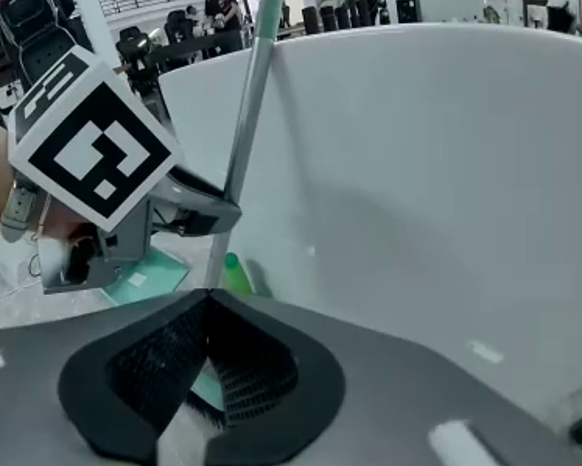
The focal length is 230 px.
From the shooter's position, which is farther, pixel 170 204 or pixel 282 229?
pixel 282 229

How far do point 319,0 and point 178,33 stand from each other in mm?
4066

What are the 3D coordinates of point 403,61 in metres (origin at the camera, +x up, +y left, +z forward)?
(0.100, -0.078, 0.124)

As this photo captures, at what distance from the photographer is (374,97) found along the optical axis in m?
0.15

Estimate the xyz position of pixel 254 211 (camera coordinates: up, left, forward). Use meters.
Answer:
(0.034, 0.056, 0.367)

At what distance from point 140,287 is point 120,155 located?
26.87 inches

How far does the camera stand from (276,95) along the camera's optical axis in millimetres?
203

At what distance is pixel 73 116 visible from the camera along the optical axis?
2.53 inches

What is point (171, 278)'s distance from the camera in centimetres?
64.8

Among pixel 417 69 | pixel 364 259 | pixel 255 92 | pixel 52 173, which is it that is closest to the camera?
pixel 52 173

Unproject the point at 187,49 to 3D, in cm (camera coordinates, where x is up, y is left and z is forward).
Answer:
(189.4, 96.5, 177.5)

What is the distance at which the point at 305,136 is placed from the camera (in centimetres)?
21.4

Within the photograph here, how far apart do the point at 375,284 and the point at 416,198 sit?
0.405ft

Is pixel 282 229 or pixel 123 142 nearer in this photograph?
pixel 123 142

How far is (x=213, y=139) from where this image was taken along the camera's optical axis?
1.069ft

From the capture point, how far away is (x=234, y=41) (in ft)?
7.04

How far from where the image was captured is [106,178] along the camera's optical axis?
91 millimetres

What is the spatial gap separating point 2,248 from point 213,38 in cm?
280.4

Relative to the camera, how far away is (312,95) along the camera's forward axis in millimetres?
180

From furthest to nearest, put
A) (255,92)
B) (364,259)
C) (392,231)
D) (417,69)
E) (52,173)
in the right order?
(364,259) > (392,231) > (255,92) > (417,69) > (52,173)

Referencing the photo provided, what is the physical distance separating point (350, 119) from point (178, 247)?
0.74m

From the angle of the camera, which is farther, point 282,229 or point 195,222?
point 282,229

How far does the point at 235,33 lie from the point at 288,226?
9.784 feet
